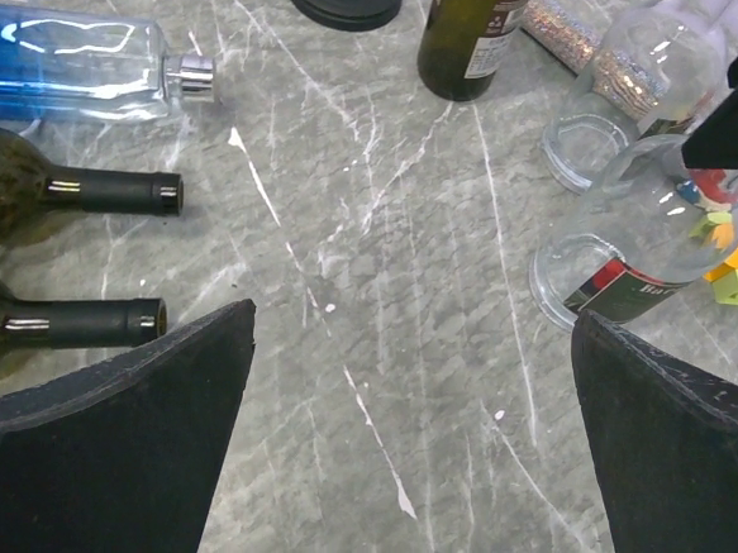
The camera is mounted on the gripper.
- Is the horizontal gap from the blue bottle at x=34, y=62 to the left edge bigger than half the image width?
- no
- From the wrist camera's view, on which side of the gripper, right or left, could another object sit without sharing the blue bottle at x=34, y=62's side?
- right
